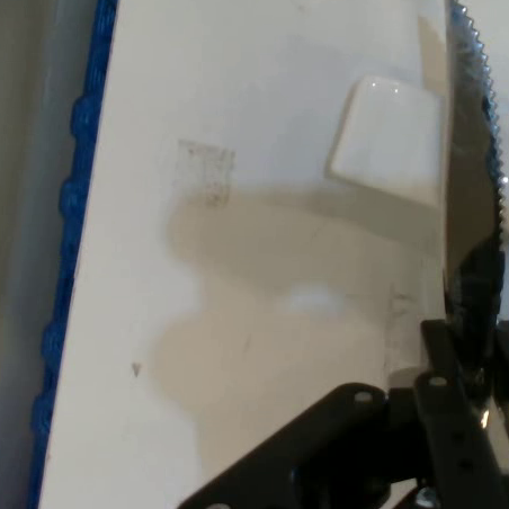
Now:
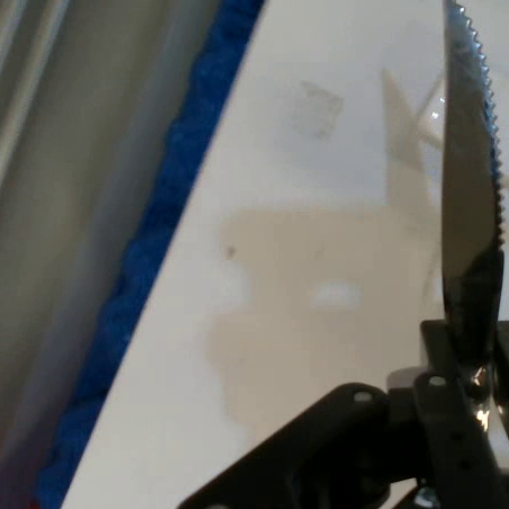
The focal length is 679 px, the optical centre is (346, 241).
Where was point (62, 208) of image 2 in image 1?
out of view
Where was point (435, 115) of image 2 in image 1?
[351, 155]
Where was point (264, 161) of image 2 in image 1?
[154, 249]
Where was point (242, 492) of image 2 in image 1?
on the gripper
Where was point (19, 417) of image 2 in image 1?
out of view
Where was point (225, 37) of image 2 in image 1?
[100, 74]
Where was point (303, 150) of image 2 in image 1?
[199, 225]
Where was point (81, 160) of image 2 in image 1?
out of view
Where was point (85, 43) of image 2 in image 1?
out of view
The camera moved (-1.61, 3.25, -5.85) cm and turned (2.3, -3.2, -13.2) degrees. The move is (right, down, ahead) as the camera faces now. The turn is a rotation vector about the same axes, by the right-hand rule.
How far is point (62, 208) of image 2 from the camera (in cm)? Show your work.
Match in image 1: out of view, so can't triangulate
Depth ~ 44.5 cm
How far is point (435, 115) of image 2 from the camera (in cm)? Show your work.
Match in image 1: (351, 155)
Lens distortion: small
Corrected for the turn = (351, 155) rotated by (-2.3, 3.2, 13.2) degrees = (405, 190)
Disparity in y = 190 - 115 = 75 px
Pixels from centre = 190 - 241 = -51 px
Depth = (focal length * move down - pixels from centre * move ahead) / disparity = (679 * 3.25 - (-51) * (-5.85)) / 75 = (2206.75 - 298.35) / 75 = 1908.4 / 75 = 25.4 cm
